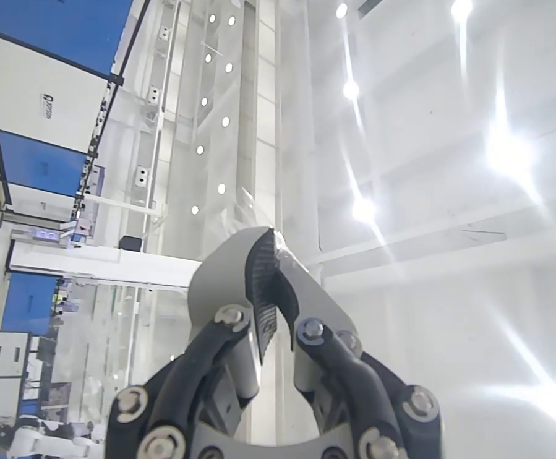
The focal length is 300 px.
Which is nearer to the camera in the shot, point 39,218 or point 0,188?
point 0,188

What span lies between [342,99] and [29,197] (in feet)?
22.862

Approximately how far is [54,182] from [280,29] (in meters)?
8.268

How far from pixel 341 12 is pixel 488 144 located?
537.9 cm

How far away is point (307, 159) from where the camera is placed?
8.090 metres

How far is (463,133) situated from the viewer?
5.712 metres

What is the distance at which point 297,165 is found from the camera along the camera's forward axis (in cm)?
828.0

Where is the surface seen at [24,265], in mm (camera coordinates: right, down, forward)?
(-4810, 667, 5299)

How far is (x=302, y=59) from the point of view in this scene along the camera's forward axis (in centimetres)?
862.0

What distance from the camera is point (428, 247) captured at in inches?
230.46

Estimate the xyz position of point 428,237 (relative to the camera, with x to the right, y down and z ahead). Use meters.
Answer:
(2.995, 0.155, 5.882)

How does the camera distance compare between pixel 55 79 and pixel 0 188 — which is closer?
pixel 55 79

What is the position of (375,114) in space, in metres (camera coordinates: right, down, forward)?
(2.254, -2.666, 7.041)

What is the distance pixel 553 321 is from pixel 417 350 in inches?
88.22

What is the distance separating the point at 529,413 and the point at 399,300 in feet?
9.062

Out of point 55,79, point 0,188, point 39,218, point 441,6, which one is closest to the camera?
point 55,79

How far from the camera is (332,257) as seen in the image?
7.183 meters

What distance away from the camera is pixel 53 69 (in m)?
2.445

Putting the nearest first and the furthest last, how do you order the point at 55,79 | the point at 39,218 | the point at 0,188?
the point at 55,79
the point at 0,188
the point at 39,218

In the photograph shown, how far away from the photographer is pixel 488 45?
5601 mm

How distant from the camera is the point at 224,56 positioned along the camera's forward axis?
8.885 m

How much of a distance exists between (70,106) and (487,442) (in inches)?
299.07

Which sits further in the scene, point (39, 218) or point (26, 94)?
point (39, 218)
